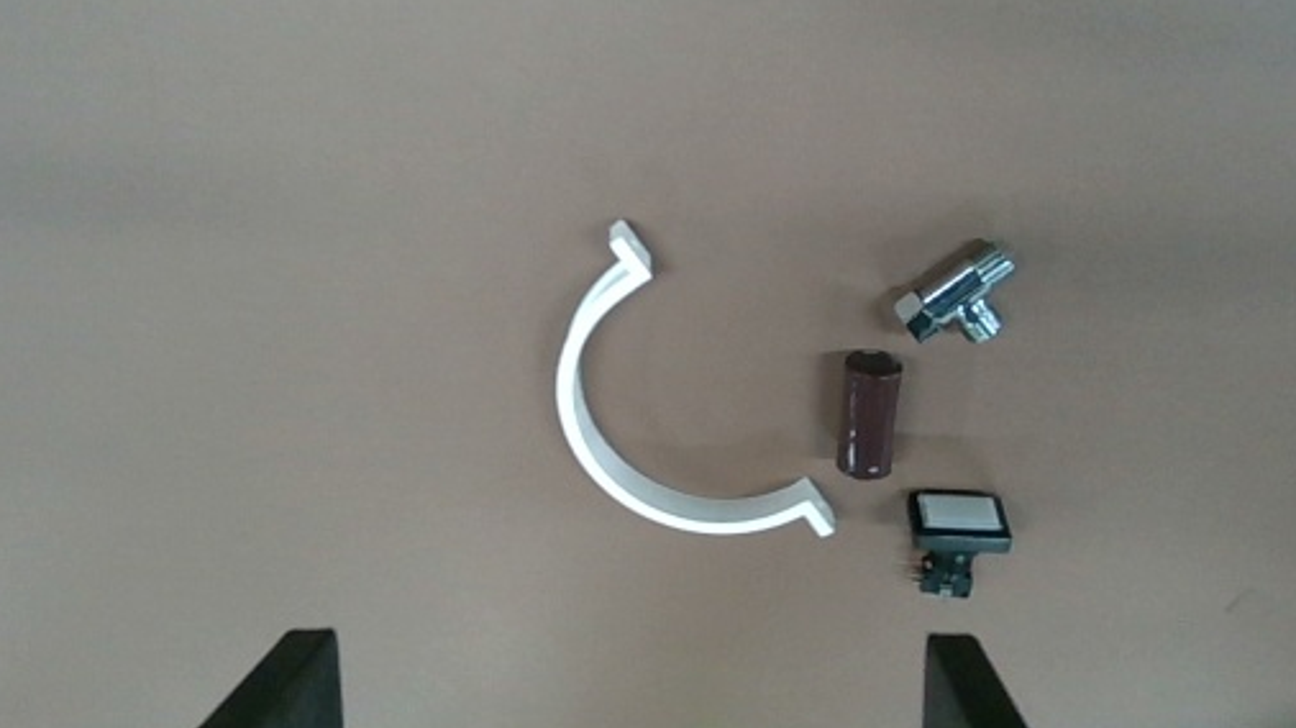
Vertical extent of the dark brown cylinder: 1.1 inches.
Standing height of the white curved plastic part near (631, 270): 0.8 inches.
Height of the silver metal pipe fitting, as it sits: 0.8 inches.
